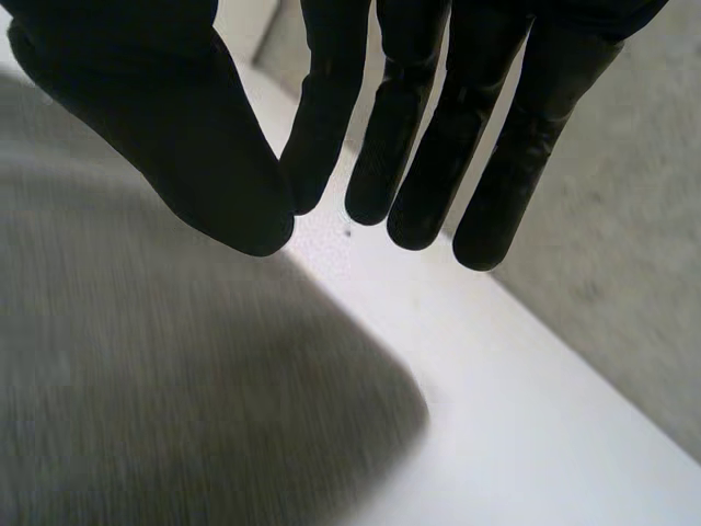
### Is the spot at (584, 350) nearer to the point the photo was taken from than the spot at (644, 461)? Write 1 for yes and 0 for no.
0

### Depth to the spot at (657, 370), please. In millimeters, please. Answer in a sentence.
The spot at (657, 370) is at a depth of 512 mm.

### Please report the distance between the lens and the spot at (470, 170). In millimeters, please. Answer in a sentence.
The camera sees the spot at (470, 170) at a depth of 643 mm.

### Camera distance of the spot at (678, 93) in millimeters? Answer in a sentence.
The spot at (678, 93) sits 492 mm from the camera.

